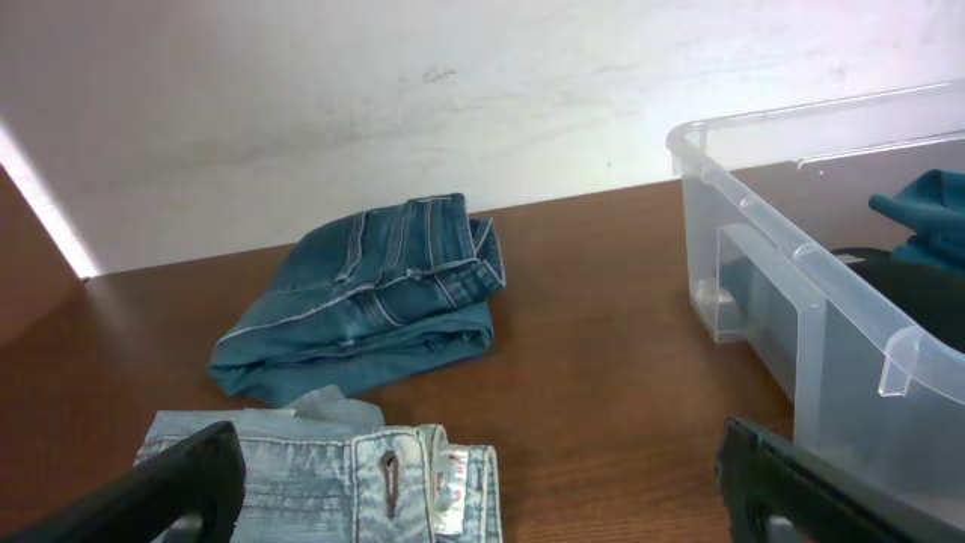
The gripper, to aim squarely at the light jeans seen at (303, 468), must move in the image down.
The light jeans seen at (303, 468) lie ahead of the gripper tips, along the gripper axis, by 11 cm.
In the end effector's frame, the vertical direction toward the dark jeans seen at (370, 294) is down.
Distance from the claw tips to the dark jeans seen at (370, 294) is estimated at 29 cm.
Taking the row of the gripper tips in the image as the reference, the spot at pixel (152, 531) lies below it.
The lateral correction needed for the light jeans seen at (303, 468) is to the left.
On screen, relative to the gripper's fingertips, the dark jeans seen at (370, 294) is higher.
